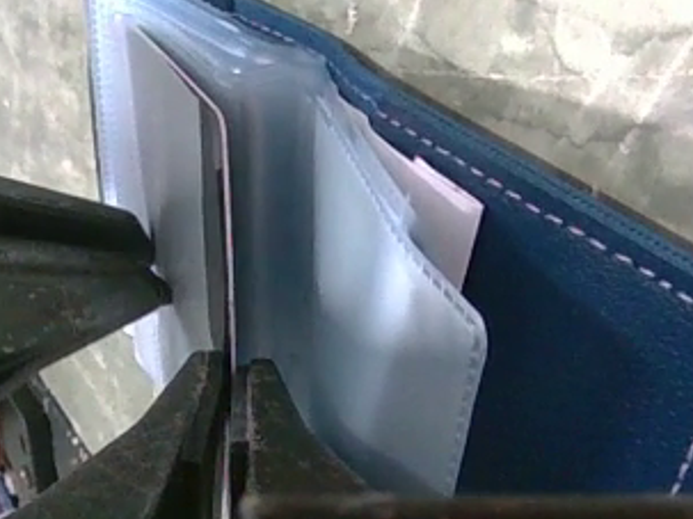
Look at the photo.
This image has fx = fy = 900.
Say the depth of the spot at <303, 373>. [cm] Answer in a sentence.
The spot at <303, 373> has a depth from the camera of 15cm.
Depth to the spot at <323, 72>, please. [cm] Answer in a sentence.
The distance from the camera to the spot at <323, 72> is 13cm.
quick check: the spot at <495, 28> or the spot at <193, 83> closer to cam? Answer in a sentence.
Of the spot at <495, 28> and the spot at <193, 83>, the shallower in depth is the spot at <495, 28>.
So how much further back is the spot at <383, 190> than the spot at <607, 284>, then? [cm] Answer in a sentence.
The depth offset of the spot at <383, 190> relative to the spot at <607, 284> is 2cm.
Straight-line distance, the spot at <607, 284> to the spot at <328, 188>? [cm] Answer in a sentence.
The estimated distance from the spot at <328, 188> to the spot at <607, 284> is 5cm.
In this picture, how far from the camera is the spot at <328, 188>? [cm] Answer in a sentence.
The range from the camera to the spot at <328, 188> is 13cm.
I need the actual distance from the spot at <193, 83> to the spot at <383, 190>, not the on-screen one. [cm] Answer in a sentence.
The Euclidean distance from the spot at <193, 83> to the spot at <383, 190> measures 5cm.
